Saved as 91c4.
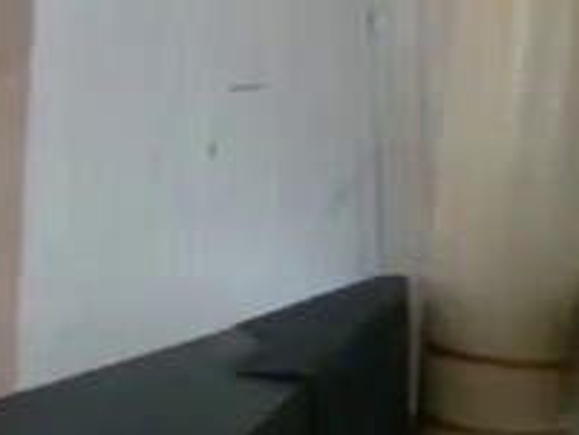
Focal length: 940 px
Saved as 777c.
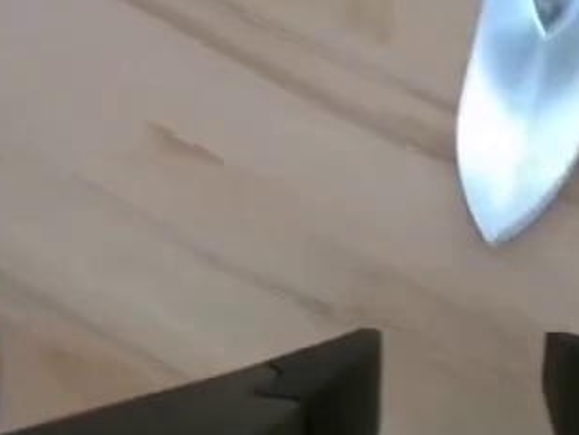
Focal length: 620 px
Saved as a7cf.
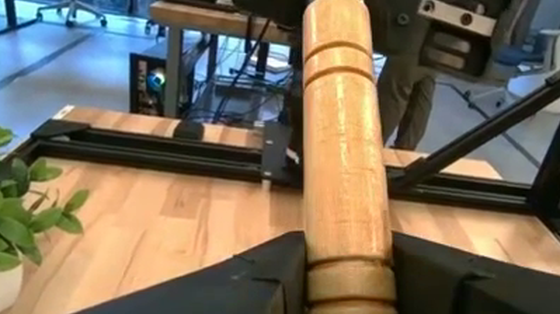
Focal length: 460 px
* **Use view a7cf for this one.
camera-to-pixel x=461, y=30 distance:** 9.1 inches
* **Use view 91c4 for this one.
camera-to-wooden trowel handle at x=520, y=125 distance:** 3.9 inches
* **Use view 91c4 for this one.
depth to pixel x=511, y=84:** 3.9 inches
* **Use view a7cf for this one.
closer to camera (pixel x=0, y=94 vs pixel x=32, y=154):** Pixel x=32, y=154
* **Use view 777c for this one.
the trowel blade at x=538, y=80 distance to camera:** 5.5 inches
